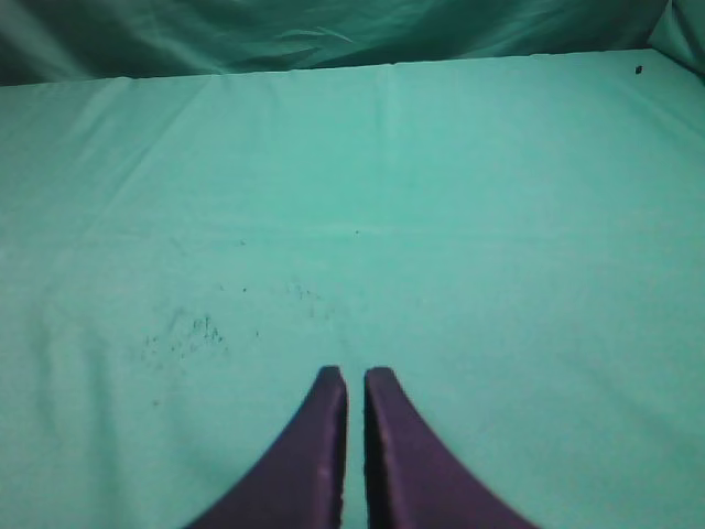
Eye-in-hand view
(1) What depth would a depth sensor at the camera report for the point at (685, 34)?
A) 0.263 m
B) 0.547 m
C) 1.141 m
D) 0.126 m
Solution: B
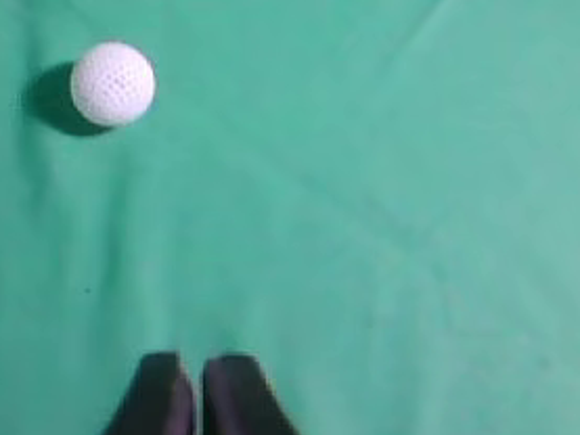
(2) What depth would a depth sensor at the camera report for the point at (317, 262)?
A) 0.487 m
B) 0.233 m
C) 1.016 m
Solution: A
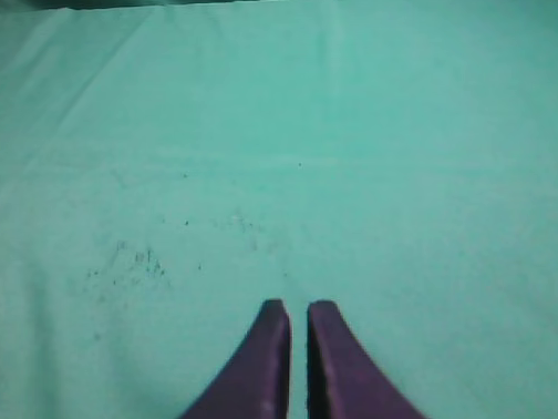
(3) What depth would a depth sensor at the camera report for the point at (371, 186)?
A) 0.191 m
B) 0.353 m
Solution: B
